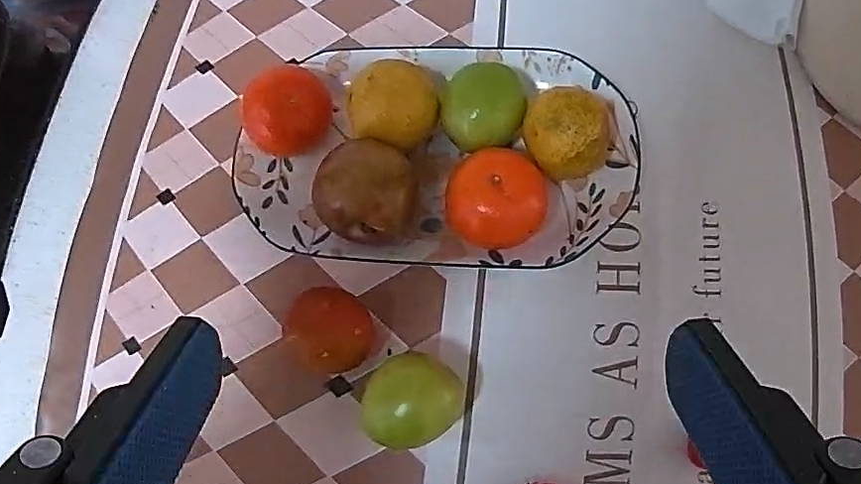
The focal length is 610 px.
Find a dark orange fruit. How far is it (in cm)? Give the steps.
Pixel: (329, 327)
Edges: (295, 298), (362, 364)
Span in pixels = sqrt((362 - 295)**2 + (364 - 298)**2) = 94 px
Real span ~ 5.5 cm
Distance = focal length * real span / span in pixels = 610 * 5.5 / 94 = 35.7 cm
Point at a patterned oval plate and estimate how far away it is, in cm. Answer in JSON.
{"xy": [273, 201], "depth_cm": 41.2}
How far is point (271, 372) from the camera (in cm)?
37.6
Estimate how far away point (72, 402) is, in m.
0.379
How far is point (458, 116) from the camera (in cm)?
37.9
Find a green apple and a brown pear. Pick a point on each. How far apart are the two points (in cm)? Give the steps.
Green apple: at (482, 104), depth ~ 37.6 cm
Brown pear: at (364, 190), depth ~ 34.8 cm
Gap across the image ~ 8.6 cm
Depth gap = 37.6 - 34.8 = 2.8 cm
Distance = sqrt(gap across the image**2 + depth gap**2) = sqrt(8.6**2 + 2.8**2) = 9.0 cm
